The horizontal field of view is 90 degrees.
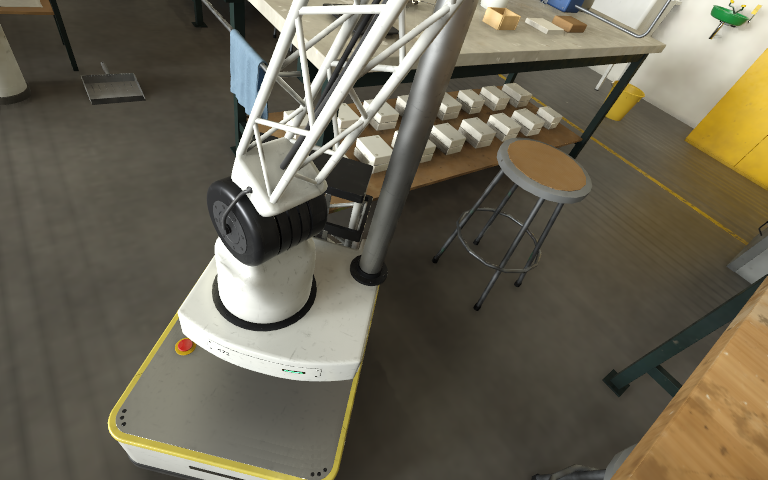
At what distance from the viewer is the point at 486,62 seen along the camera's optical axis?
137.9cm

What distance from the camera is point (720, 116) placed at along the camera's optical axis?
3.347 metres

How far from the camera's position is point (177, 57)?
248.7 centimetres

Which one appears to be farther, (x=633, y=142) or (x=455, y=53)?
(x=633, y=142)

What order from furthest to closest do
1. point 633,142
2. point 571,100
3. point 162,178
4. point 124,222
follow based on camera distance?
point 571,100, point 633,142, point 162,178, point 124,222

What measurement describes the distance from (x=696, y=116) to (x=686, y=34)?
78.8 centimetres

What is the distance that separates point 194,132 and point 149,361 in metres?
1.435

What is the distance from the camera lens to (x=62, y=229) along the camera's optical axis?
1442mm

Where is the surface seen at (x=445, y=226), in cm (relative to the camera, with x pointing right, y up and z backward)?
(31.2, 6.8, -196.8)

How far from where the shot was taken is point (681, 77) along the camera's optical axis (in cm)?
387.5

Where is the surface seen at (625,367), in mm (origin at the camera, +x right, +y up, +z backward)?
(1008, -532, -1620)

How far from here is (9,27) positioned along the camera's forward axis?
2271 millimetres

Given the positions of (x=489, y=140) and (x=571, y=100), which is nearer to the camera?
(x=489, y=140)

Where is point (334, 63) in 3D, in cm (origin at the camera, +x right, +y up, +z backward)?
(-5.9, 21.2, -46.5)

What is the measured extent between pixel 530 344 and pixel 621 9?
11.975 feet

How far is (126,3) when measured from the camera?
284.3 cm

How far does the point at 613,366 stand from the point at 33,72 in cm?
315.4

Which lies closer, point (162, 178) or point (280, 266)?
point (280, 266)

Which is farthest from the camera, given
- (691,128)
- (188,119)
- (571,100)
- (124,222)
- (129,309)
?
(691,128)

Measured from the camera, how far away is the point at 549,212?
2.275m

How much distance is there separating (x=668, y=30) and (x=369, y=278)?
4.655 metres

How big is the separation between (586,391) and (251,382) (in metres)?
1.253

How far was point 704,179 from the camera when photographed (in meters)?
3.119
